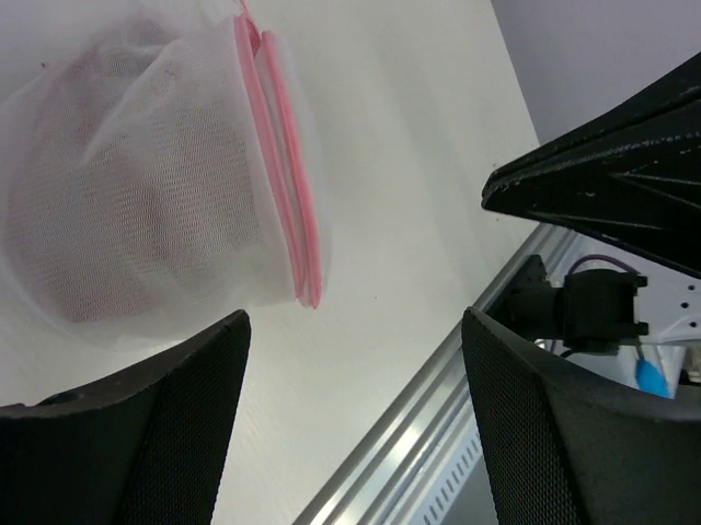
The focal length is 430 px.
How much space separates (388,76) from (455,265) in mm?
215

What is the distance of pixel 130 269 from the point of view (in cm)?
19.0

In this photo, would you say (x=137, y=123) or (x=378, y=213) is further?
(x=378, y=213)

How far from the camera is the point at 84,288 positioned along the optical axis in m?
0.20

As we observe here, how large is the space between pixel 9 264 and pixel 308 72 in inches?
10.37

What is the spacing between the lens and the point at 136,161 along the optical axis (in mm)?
181

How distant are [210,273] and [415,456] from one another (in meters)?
0.31

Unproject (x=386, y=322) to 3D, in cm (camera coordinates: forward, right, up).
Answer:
(40.5, 2.8, -5.4)

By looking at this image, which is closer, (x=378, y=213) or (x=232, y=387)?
(x=232, y=387)

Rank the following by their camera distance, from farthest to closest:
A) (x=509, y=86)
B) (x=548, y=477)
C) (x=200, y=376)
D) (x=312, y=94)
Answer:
(x=509, y=86) > (x=312, y=94) > (x=200, y=376) > (x=548, y=477)

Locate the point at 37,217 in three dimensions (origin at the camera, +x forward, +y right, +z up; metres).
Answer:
(0.198, -0.149, 0.022)

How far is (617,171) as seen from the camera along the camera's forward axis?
12.2cm

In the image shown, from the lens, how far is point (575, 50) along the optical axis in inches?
24.26

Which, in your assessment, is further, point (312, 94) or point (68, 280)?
point (312, 94)

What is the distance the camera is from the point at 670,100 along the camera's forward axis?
11.4 centimetres

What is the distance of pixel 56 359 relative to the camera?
0.770ft

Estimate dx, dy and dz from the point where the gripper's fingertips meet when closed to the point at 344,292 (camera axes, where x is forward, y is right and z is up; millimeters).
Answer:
(225, -9, -6)

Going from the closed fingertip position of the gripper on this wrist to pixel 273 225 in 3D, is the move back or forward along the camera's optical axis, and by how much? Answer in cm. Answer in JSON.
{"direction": "forward", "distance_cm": 3.9}

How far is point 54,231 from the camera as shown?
19.4 cm

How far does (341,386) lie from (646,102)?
302 mm

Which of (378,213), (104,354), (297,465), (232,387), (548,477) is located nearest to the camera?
(548,477)

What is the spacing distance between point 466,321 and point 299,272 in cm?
9.3

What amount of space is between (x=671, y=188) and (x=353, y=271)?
278mm

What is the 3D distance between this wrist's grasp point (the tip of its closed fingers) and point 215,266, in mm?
79

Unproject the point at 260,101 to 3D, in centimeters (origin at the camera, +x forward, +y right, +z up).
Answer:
(17.9, -4.0, 6.9)

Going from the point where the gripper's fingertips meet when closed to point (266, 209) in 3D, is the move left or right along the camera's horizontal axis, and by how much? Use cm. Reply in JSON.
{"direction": "left", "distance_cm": 3.7}

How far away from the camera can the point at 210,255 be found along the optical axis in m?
0.19
